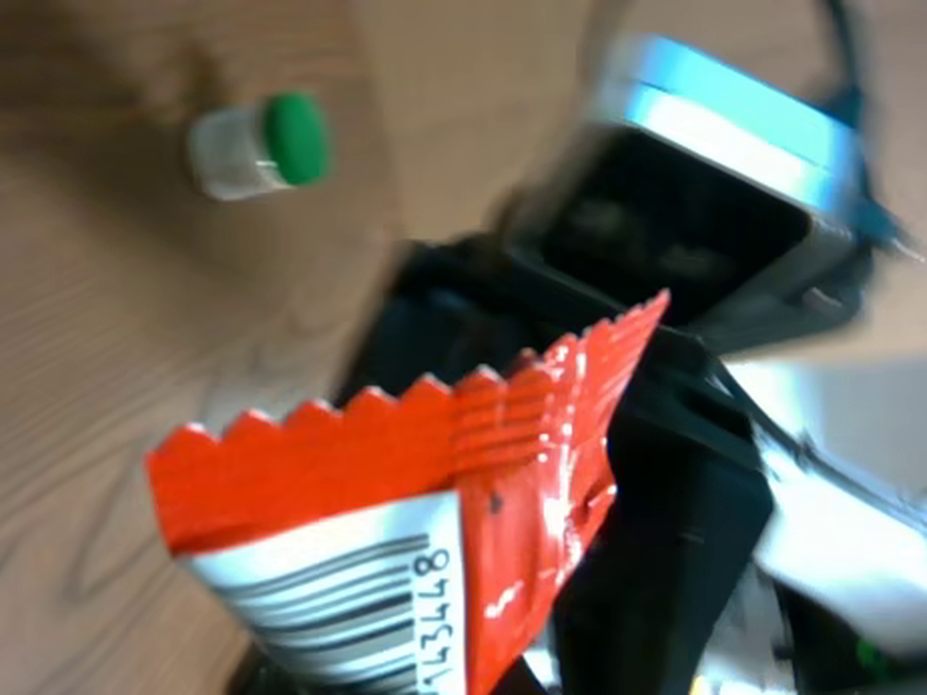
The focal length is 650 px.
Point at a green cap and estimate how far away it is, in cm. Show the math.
Position in the image: (295, 133)
Edges: (287, 92), (307, 182)
Apparent span = √((307 - 287)² + (182 - 92)²) = 92 px
Actual span ≈ 6.5 cm
Distance = focal length × actual span / apparent span = 650 × 6.5 / 92 = 45.9 cm
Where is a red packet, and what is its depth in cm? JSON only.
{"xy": [380, 523], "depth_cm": 5.8}
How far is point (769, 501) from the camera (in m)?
0.136
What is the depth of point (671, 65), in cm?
10.0
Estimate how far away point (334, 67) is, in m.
0.761
